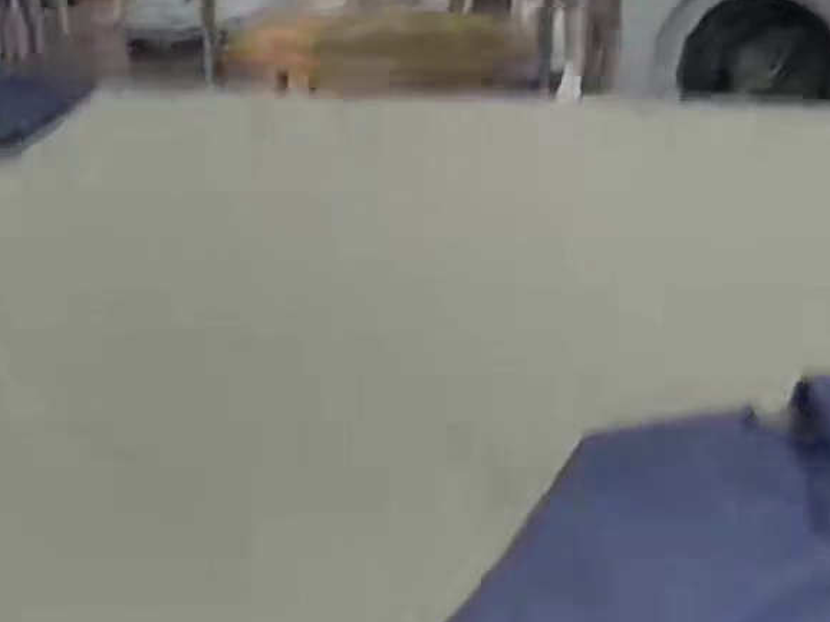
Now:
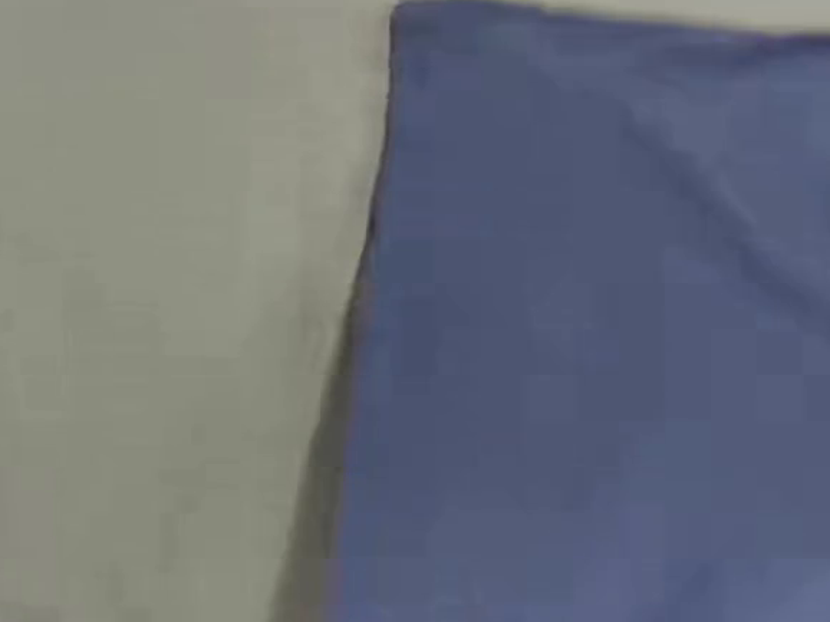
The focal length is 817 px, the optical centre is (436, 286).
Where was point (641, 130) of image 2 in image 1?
[568, 501]
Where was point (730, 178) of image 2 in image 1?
[652, 558]
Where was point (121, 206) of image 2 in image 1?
[60, 576]
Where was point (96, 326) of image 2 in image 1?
out of view
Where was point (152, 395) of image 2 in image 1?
out of view
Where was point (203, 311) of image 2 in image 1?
out of view
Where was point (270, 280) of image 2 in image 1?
out of view
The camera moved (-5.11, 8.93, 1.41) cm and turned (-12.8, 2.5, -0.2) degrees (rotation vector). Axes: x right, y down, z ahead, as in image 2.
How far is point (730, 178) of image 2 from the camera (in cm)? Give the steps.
Match in image 1: (652, 558)
Lens distortion: too large to triangulate
Depth ~ 34.9 cm
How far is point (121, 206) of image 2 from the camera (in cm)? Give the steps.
Match in image 1: (60, 576)
Lens distortion: too large to triangulate
Depth ~ 33.1 cm
